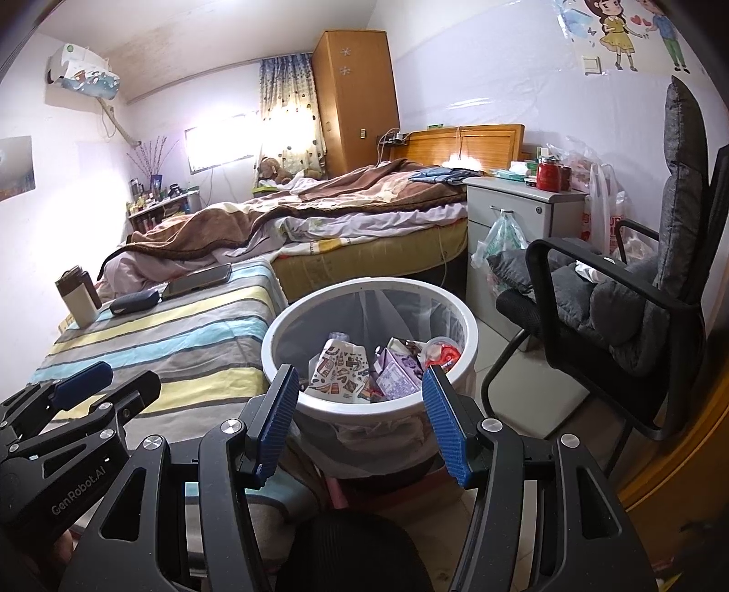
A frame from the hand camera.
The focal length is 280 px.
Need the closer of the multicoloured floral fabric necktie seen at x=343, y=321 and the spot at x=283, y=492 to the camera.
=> can't see any multicoloured floral fabric necktie
Say the depth of the patterned carton seen at x=339, y=369. Measure in centimeters. Round it.
=> 30
Where in the image do you see a white-rimmed trash bin, and how far from the camera (in centimeters)?
=> x=368, y=285, 41 cm
